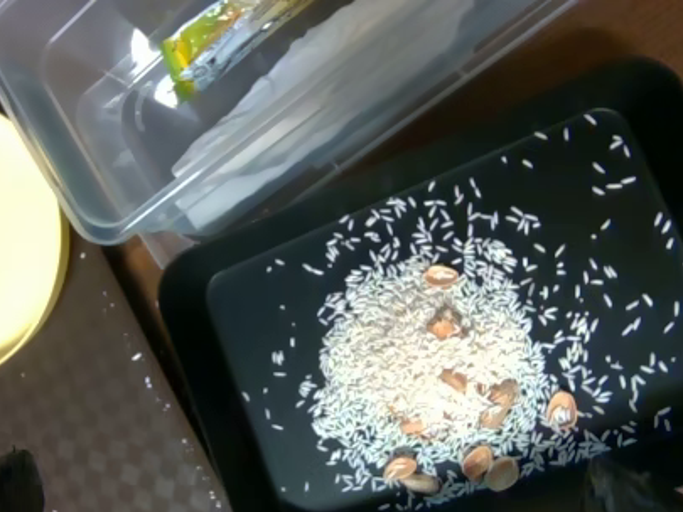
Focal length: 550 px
To line the gripper up with the black tray at (633, 95), it needs to move 16 centimeters right.
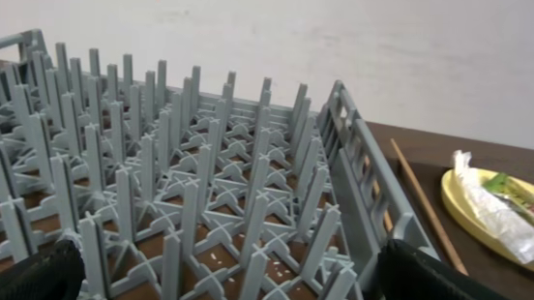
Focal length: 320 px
To line the gripper up with the round yellow plate at (458, 203), it needs to move 28 centimeters right.
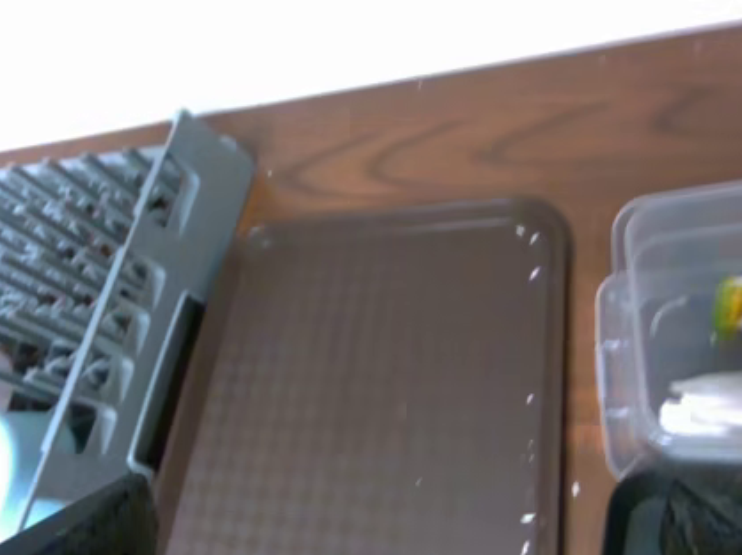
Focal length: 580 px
To line the gripper up with the dark brown serving tray at (361, 516), it needs to move 3 centimeters left.
